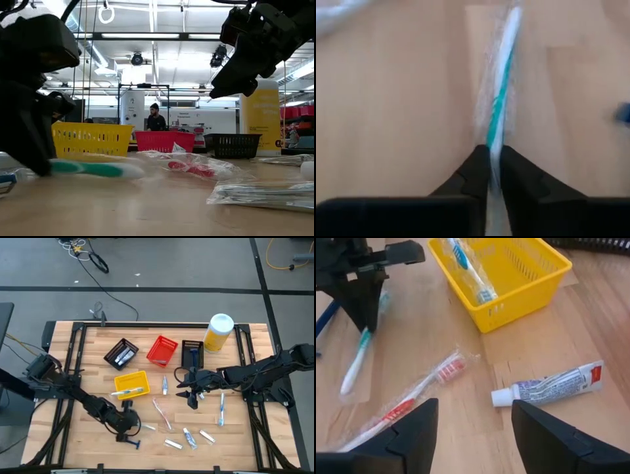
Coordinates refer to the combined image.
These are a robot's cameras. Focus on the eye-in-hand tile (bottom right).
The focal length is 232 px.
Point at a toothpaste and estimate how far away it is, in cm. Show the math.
Position in the image: (553, 384)
Edges: (493, 403), (600, 374)
Apparent span = √((600 − 493)² + (403 − 374)²) = 111 px
Real span ≈ 9.8 cm
Depth = focal length × real span ÷ apparent span = 232 × 9.8 ÷ 111 = 20.5 cm
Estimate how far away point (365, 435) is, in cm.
23.5
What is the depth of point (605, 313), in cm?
25.8
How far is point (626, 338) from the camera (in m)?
0.237
